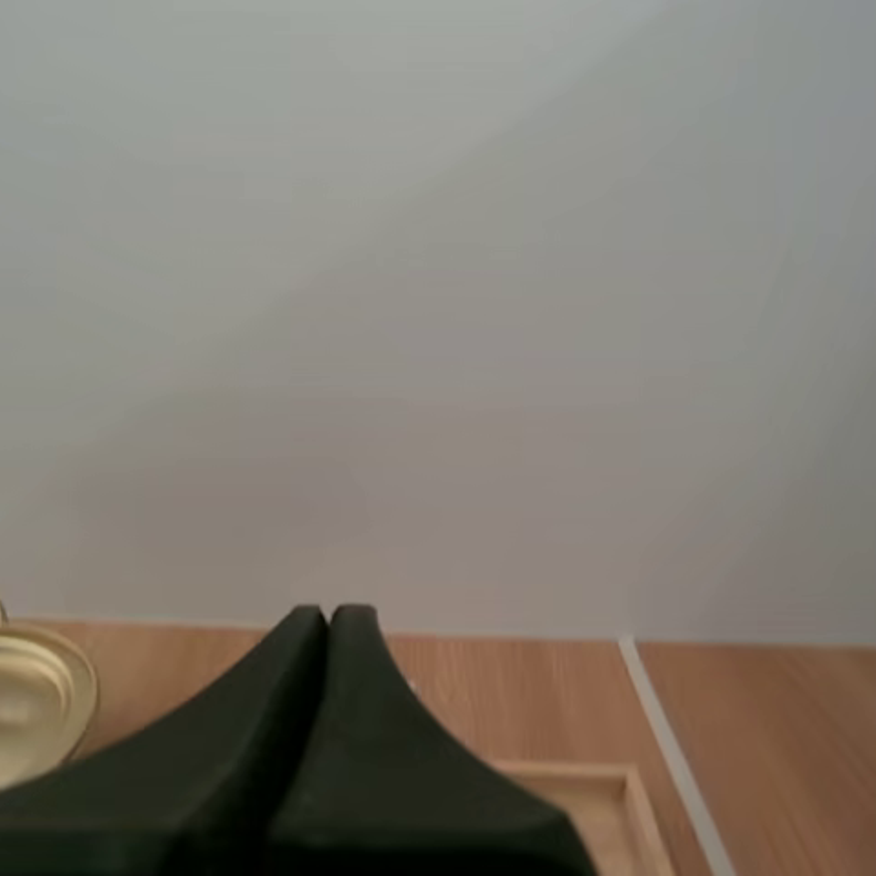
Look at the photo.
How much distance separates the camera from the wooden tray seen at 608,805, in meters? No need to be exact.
roughly 0.49 m

